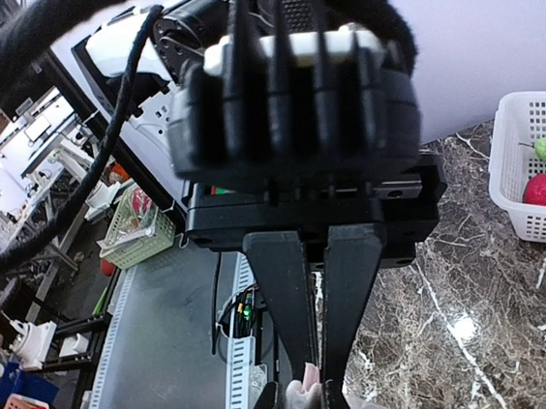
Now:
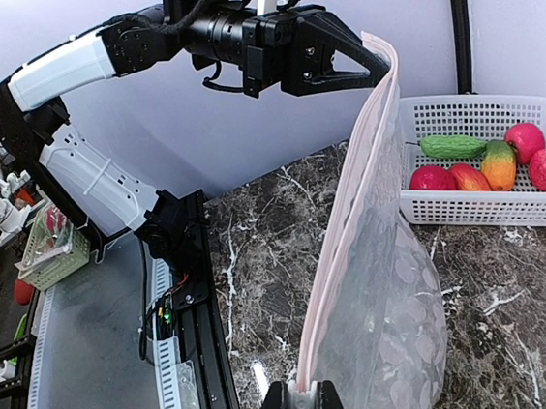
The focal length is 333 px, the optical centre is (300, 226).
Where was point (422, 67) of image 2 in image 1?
[534, 57]
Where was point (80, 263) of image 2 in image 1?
[164, 246]
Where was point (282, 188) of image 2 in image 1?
hidden
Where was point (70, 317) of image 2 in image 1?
[147, 300]
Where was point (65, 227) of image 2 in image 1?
[150, 209]
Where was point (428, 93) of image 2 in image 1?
[543, 87]
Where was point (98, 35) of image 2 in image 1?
moved
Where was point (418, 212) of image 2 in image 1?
[531, 228]
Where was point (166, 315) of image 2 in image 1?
[246, 311]
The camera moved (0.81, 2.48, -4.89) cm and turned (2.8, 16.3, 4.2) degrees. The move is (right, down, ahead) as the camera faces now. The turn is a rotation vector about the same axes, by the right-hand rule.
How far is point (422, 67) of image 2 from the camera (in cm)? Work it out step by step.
In image 1: (534, 57)
Lens distortion: too large to triangulate
Depth by eye ≈ 70.2 cm
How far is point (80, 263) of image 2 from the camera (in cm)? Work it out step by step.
In image 1: (164, 246)
Lens distortion: too large to triangulate
Depth by eye ≈ 68.0 cm
